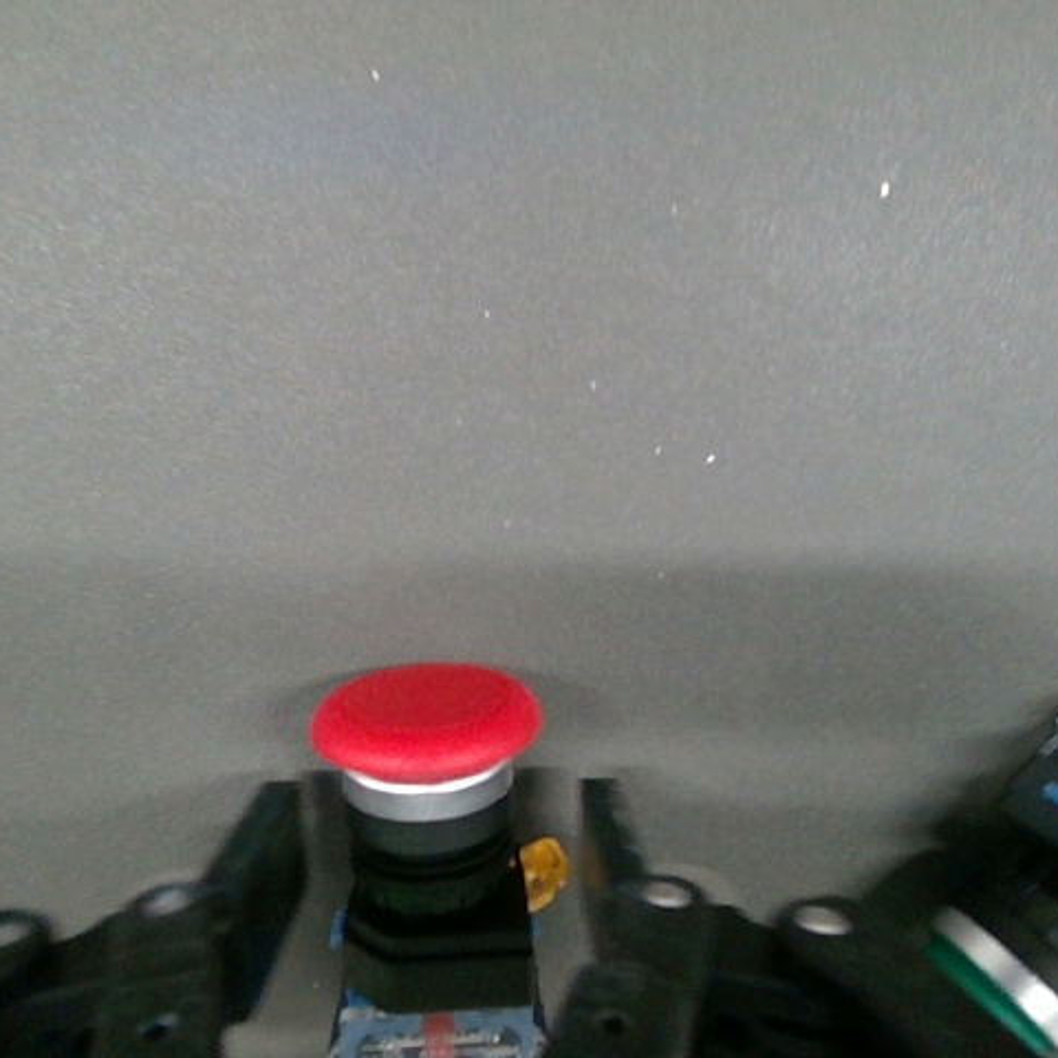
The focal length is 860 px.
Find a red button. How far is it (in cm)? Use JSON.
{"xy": [428, 748], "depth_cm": 13.6}
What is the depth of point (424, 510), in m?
0.160
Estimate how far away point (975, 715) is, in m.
0.170
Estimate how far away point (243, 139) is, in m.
0.150
